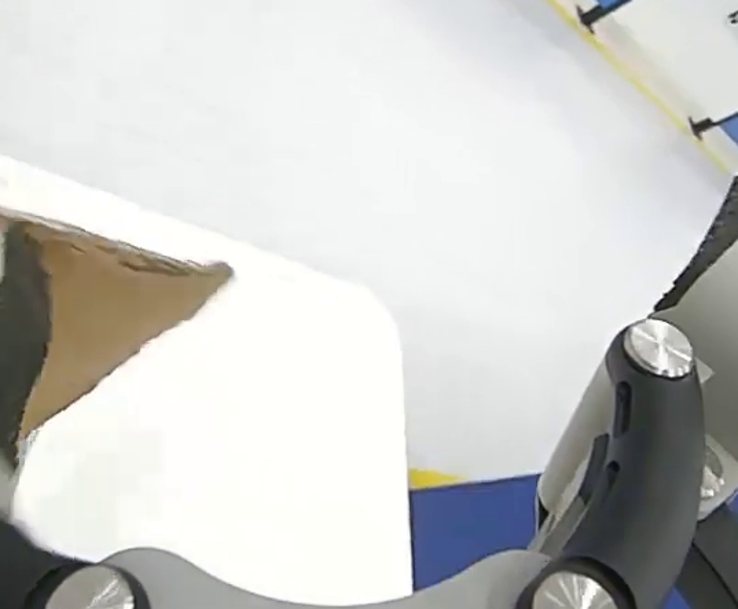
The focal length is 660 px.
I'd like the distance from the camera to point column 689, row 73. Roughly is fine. Point column 689, row 73 sits about 384 centimetres away.
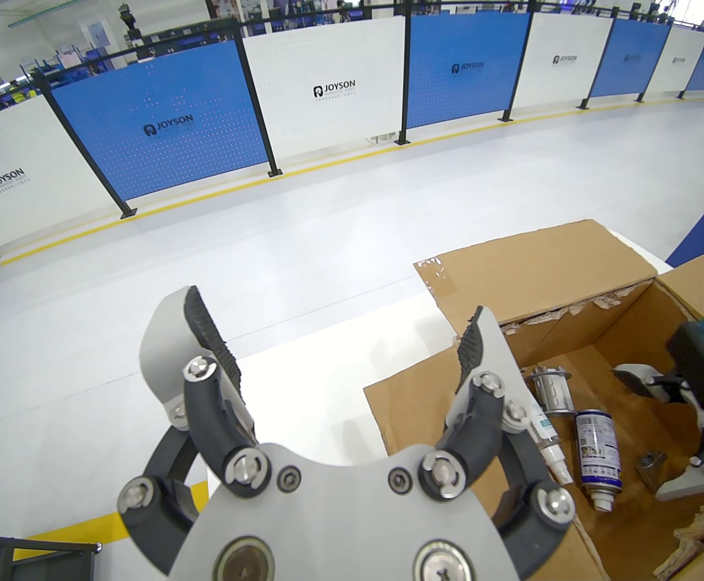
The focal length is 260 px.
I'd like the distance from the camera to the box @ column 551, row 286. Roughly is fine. The box @ column 551, row 286 sits about 31 centimetres away.
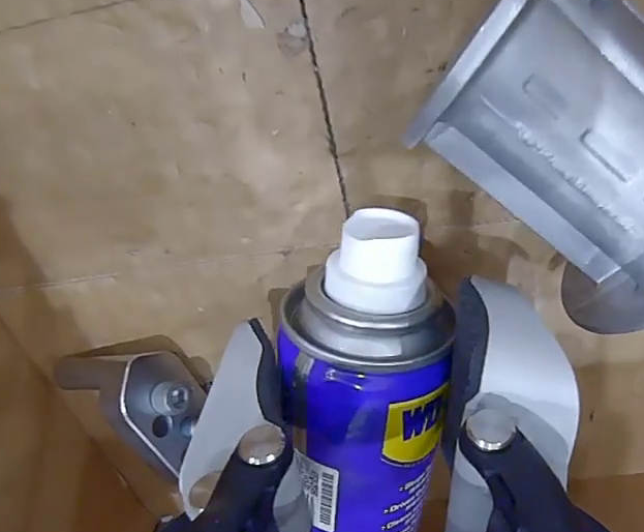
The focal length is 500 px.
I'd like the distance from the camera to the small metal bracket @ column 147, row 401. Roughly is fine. The small metal bracket @ column 147, row 401 sits about 15 centimetres away.
